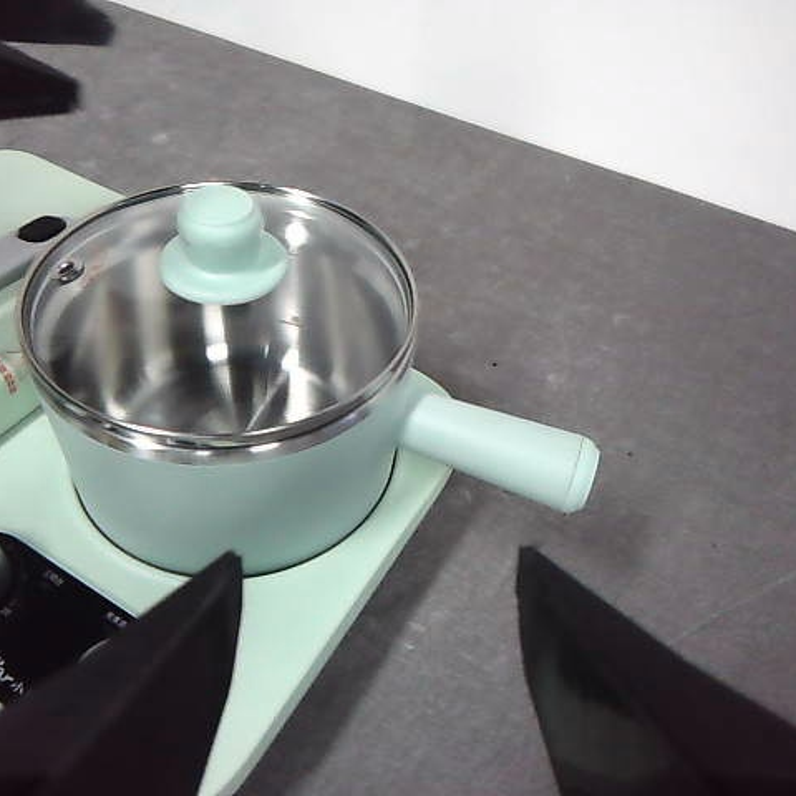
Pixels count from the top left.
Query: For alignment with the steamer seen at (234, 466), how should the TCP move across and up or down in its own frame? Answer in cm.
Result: Left 5.1 centimeters, down 4.5 centimeters.
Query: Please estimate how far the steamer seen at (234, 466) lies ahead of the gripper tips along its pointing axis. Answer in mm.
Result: 130 millimeters.
